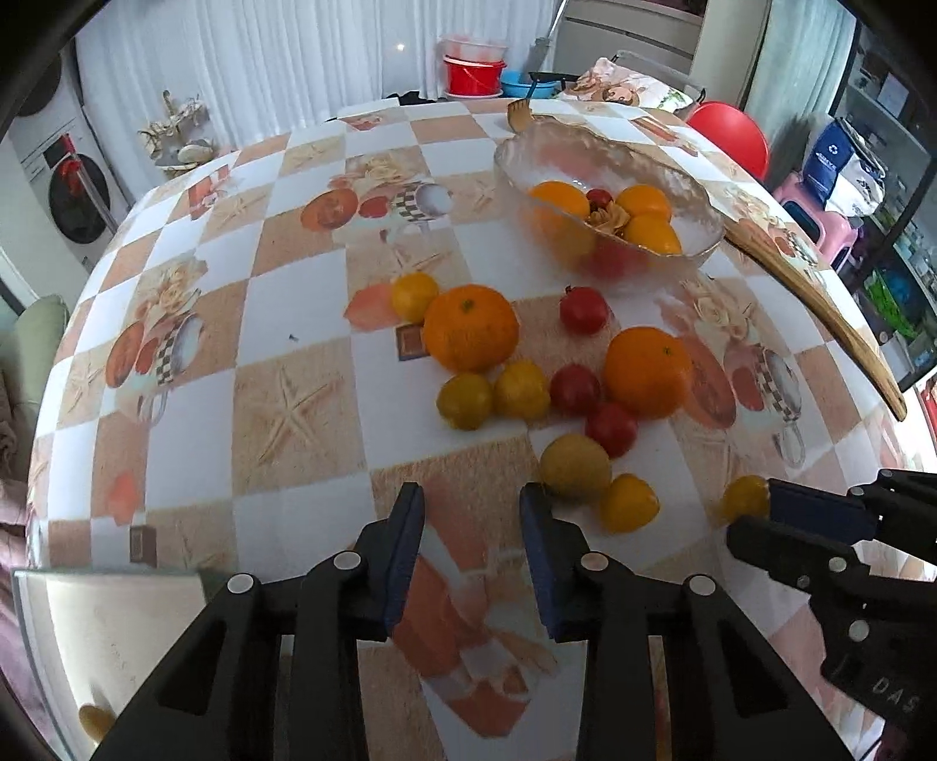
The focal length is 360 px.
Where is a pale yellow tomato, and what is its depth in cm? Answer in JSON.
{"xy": [575, 467], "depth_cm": 11.5}
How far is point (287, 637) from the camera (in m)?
0.101
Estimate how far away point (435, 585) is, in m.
0.114
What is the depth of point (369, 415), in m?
0.142
